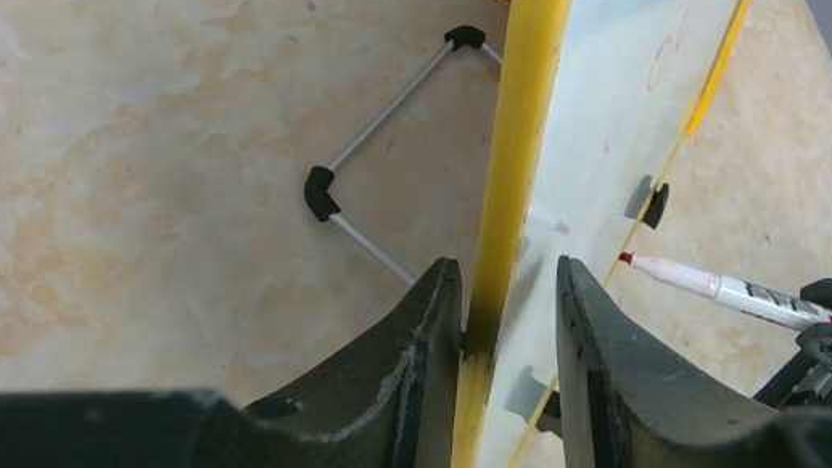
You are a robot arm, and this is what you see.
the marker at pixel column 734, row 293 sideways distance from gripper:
right: 2.9 in
